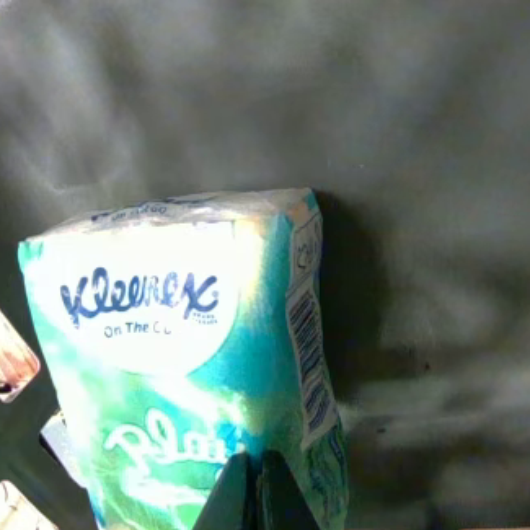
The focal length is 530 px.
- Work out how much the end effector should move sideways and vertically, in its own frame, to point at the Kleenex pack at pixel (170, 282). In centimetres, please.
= left: 1.4 / up: 3.6
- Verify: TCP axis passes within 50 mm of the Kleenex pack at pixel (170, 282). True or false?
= True
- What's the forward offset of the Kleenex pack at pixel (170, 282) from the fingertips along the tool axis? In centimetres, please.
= 0.7
